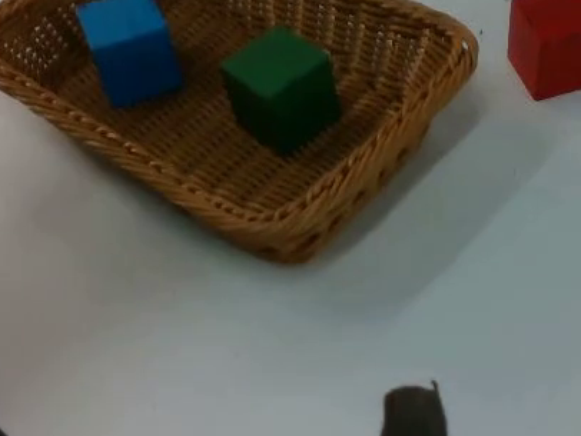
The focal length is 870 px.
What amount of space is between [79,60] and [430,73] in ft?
0.824

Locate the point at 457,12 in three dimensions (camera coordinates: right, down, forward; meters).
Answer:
(0.119, -0.148, 0.618)

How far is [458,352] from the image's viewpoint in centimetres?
44.0

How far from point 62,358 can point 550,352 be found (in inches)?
9.96

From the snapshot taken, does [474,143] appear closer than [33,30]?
Yes

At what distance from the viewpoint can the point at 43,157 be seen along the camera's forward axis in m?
0.574

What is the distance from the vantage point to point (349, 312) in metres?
0.465

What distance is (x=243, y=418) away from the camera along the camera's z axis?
433mm

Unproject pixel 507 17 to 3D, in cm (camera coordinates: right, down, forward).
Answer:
(15.2, -14.1, 60.7)

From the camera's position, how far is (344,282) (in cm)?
47.8

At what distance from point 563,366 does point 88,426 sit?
0.777 ft

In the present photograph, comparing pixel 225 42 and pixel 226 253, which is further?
pixel 225 42

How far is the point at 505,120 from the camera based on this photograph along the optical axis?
1.780 feet

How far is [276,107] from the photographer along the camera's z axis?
50.2 cm

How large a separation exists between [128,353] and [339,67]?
0.773 ft

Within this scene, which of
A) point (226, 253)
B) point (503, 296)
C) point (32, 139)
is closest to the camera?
point (503, 296)

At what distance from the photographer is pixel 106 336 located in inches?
18.74

